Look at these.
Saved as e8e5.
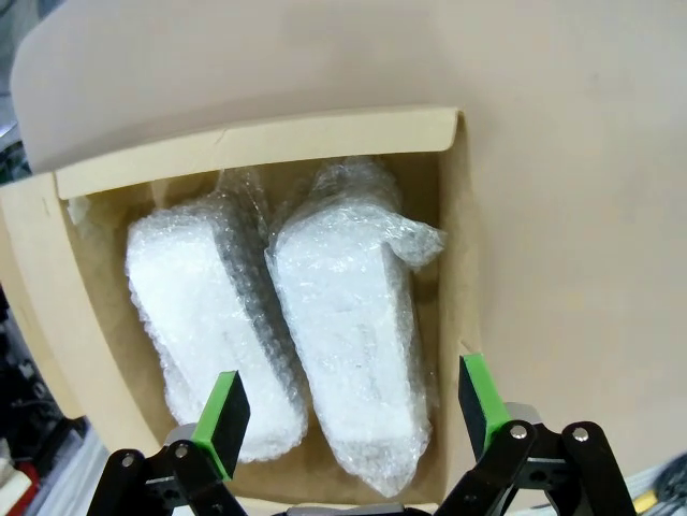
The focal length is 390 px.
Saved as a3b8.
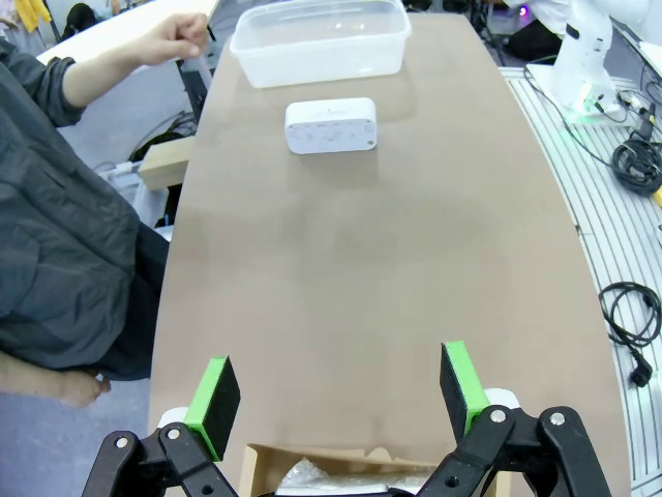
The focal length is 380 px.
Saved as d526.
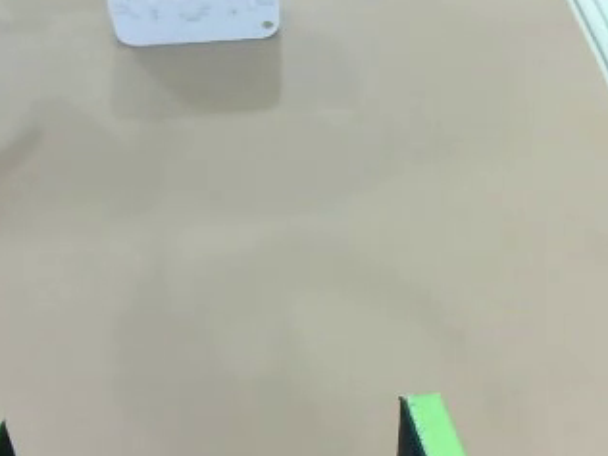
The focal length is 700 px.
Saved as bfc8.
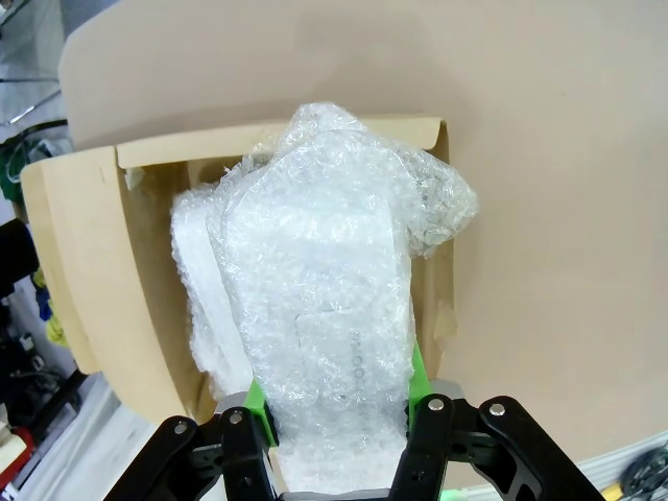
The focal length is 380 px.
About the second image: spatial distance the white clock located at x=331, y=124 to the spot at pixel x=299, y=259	0.20 m
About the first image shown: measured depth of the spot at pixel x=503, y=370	0.27 m
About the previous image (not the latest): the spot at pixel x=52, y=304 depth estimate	0.45 m
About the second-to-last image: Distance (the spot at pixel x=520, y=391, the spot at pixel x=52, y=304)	0.32 m
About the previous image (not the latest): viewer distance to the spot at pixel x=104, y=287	0.46 m
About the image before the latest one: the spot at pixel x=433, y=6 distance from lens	0.60 m
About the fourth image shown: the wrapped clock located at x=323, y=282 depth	0.10 m
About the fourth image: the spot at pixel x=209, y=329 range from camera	0.23 m
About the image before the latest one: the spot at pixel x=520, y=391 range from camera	0.44 m
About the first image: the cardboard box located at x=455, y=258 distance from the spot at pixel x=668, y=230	0.19 m
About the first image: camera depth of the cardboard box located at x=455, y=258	0.17 m
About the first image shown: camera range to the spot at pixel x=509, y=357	0.27 m
